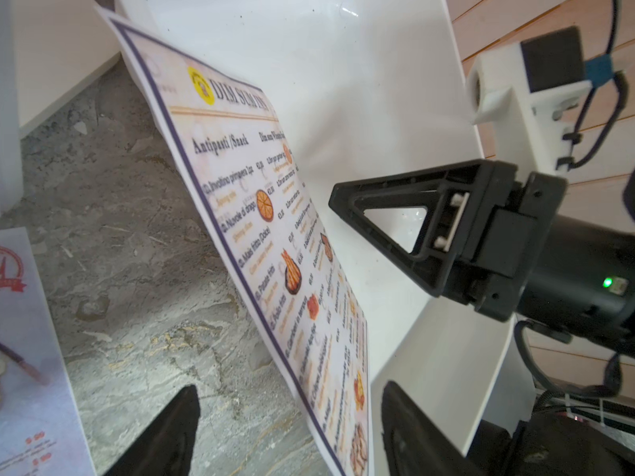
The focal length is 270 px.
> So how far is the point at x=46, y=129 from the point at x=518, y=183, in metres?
Approx. 0.229 m.
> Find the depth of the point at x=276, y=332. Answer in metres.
Approx. 0.096 m.
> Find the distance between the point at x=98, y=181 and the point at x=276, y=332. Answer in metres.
Approx. 0.118 m.
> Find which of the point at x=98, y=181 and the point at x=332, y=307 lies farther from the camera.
The point at x=332, y=307.
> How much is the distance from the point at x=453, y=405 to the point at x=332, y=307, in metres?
Approx. 0.144 m.
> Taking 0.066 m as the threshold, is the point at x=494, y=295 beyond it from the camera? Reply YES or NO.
YES.
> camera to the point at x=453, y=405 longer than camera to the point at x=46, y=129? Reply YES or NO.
YES.
